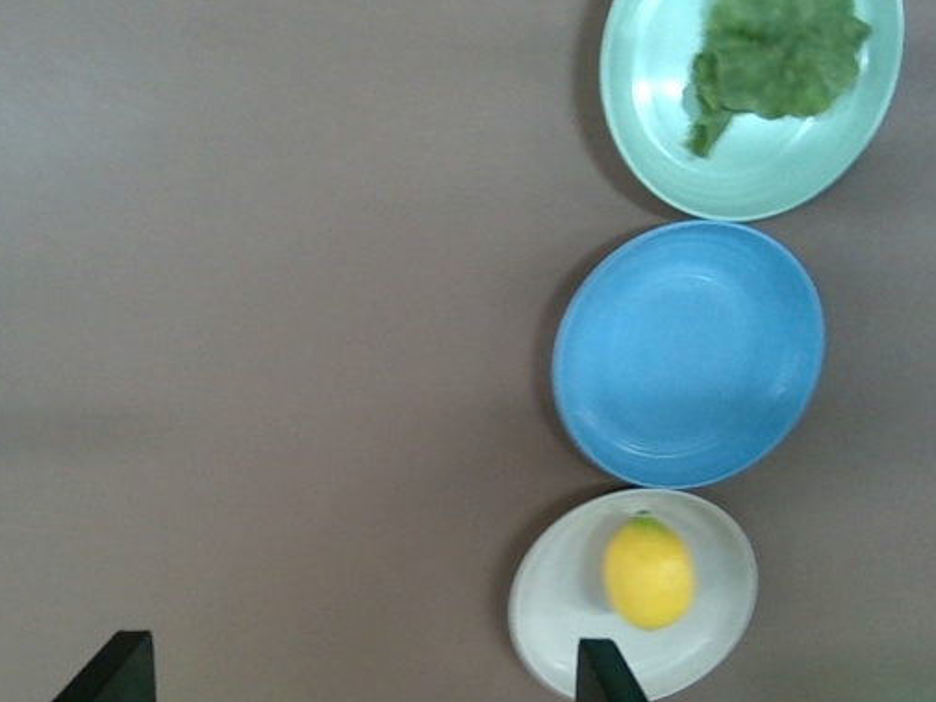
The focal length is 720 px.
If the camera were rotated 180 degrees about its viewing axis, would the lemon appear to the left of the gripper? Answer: Yes
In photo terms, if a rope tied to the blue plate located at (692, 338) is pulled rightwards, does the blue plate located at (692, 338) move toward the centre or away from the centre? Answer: Away from the centre
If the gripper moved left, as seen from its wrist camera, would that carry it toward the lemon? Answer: No
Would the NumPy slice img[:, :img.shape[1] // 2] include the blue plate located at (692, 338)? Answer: No
